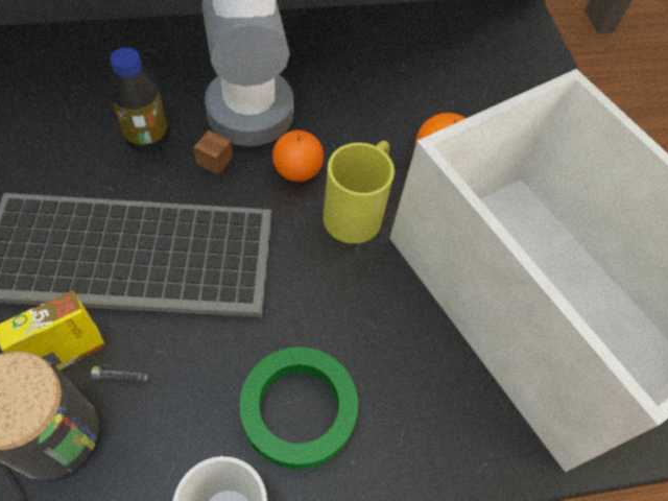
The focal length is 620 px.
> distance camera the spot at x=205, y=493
53.4 centimetres
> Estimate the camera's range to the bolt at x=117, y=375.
59.7 centimetres
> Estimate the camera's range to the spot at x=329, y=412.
60.3 centimetres
